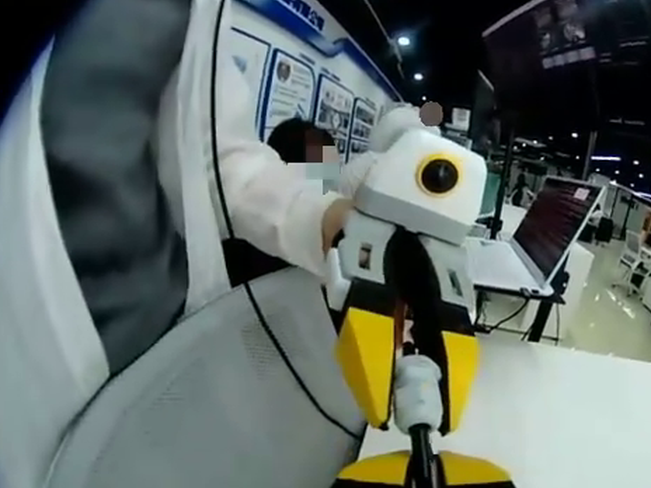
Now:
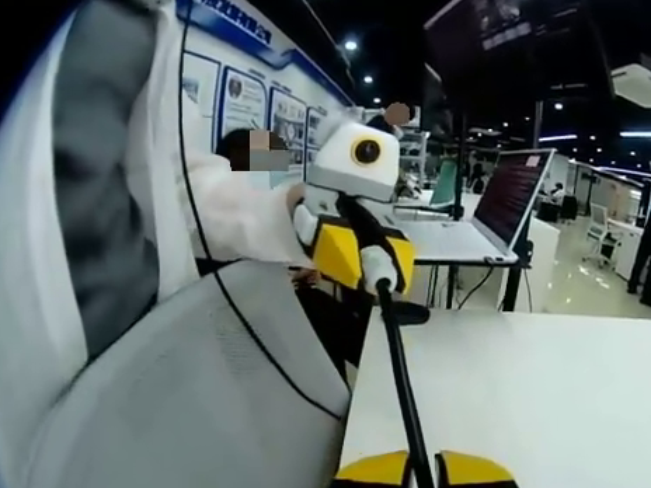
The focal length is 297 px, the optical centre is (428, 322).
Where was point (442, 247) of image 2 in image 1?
[479, 269]
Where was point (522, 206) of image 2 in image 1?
[566, 241]
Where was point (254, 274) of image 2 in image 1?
[287, 288]
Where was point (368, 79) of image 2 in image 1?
[418, 76]
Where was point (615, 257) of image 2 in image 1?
[644, 287]
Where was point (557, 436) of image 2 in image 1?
[564, 481]
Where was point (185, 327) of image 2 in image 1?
[212, 342]
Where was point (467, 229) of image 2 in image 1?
[506, 251]
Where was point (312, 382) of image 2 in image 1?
[334, 398]
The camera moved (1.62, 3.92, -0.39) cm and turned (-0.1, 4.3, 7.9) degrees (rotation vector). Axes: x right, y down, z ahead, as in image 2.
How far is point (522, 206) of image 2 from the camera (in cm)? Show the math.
Match in image 1: (566, 241)
Lens distortion: too large to triangulate
Depth by eye ≈ 54.9 cm
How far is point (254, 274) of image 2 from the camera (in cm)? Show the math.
Match in image 1: (287, 288)
Lens distortion: too large to triangulate
Depth by eye ≈ 29.3 cm
